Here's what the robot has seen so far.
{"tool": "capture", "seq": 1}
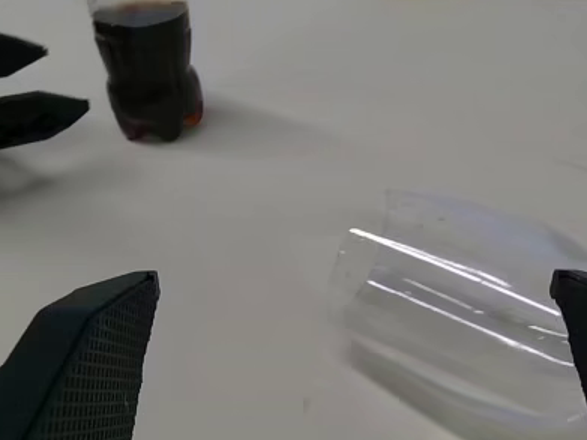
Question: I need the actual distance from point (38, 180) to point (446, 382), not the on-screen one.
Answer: Roughly 264 millimetres in a straight line.

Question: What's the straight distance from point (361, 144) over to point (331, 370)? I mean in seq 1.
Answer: Looks like 178 millimetres.

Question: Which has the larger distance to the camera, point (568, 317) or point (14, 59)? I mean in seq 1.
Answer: Point (14, 59), by depth.

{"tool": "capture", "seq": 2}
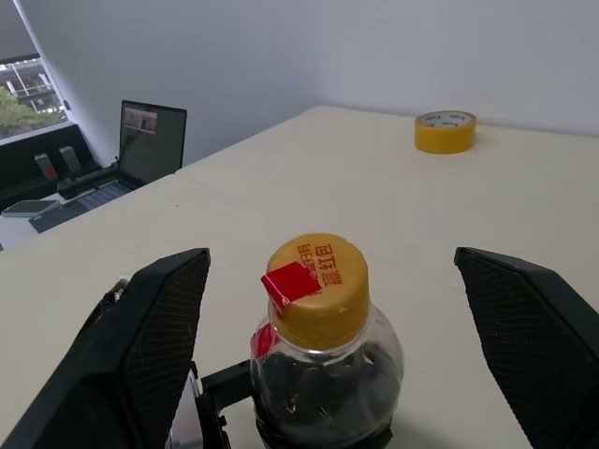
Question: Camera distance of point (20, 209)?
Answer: Its depth is about 886 millimetres.

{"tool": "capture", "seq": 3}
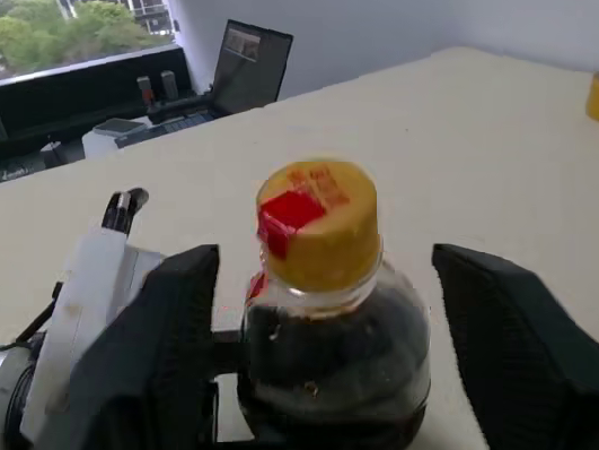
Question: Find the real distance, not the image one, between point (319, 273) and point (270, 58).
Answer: Looks like 818 millimetres.

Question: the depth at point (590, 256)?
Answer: I'd say 304 millimetres.

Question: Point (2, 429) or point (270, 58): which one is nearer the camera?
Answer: That's point (2, 429).

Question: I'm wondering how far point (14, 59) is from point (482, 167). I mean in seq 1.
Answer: About 290 millimetres apart.

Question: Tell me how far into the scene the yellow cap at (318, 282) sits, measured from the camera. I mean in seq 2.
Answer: The yellow cap at (318, 282) sits about 104 millimetres away.

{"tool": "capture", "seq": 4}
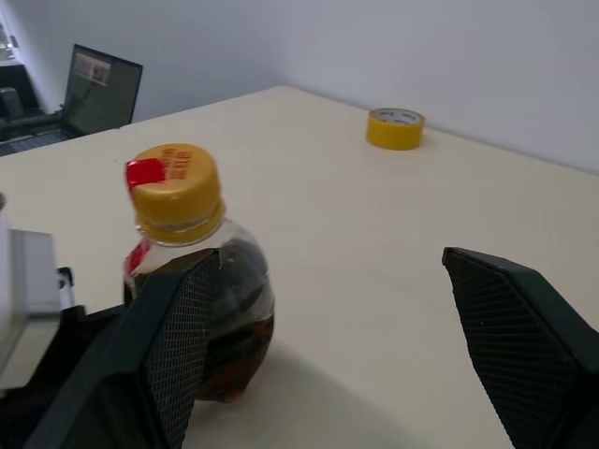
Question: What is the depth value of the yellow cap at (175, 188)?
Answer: Estimated at 116 millimetres.

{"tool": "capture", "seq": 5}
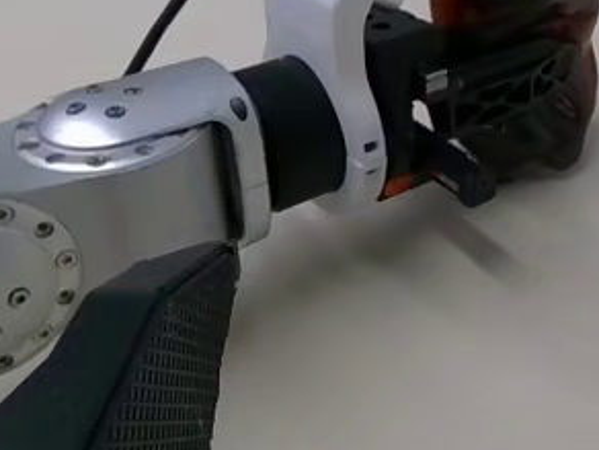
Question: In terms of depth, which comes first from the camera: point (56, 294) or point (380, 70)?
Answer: Point (56, 294), I think.

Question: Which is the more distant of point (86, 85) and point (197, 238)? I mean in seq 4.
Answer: Point (86, 85) is further.

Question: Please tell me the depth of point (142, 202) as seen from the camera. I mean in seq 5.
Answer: It's roughly 220 millimetres from the lens.

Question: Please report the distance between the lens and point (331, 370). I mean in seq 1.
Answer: Approximately 234 millimetres.

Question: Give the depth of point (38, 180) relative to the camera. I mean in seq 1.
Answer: I'd estimate 355 millimetres.

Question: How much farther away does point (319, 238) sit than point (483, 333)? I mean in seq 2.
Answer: The gap is 28 millimetres.

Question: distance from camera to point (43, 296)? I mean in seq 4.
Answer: Depth: 110 millimetres.

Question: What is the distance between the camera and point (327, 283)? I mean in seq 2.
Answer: 103 millimetres, roughly.

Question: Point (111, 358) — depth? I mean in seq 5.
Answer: I'd say 72 millimetres.

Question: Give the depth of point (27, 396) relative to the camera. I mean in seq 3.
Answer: Somewhere near 137 millimetres.

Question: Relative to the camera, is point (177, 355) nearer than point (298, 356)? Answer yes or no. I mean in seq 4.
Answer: Yes.

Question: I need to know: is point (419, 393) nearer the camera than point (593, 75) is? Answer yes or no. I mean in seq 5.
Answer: Yes.

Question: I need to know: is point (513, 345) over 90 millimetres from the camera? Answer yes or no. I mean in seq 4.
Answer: No.

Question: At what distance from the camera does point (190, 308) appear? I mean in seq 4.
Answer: Close to 80 millimetres.

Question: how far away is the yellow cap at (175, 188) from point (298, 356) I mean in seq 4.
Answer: 172 millimetres

